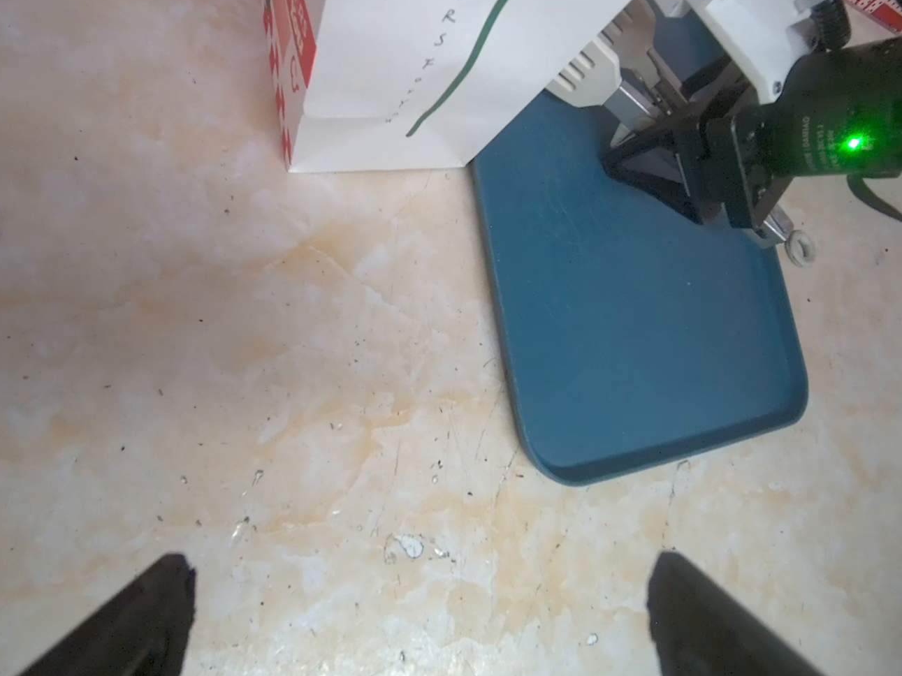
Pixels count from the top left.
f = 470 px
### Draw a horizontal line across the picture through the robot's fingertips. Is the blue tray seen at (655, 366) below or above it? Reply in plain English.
In the picture, the blue tray seen at (655, 366) is above the robot's fingertips.

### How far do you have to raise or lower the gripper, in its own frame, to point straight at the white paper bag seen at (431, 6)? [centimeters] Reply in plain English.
The gripper's vertical error to the white paper bag seen at (431, 6), expressed in its own frame, is 10.3 cm up.

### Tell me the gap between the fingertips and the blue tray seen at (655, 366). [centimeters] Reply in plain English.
Straight-line range from the fingertips to the blue tray seen at (655, 366): 28.1 cm.

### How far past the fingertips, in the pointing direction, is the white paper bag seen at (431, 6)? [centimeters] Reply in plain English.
Along the tool axis, the white paper bag seen at (431, 6) sits beyond the tool tip by 12.6 cm.

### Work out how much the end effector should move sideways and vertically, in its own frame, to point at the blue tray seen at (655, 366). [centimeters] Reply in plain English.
To line the gripper up with the blue tray seen at (655, 366) in its own frame, it should move 16.3 cm right and 8.8 cm down.

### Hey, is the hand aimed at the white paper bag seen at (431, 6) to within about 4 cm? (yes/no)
No

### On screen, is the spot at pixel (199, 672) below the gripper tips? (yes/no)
Yes.

